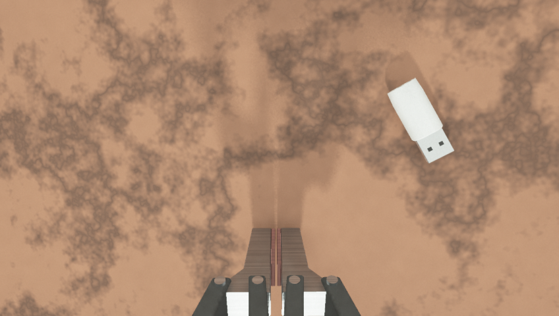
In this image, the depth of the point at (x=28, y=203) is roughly 208 millimetres.
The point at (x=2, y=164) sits 207 millimetres from the camera.
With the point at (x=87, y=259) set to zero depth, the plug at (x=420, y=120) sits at -55 millimetres.
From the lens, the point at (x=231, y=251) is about 189 millimetres away.
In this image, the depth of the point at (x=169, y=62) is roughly 178 millimetres.
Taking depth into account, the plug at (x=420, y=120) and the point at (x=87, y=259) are 199 millimetres apart.
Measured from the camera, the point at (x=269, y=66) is 170 millimetres away.
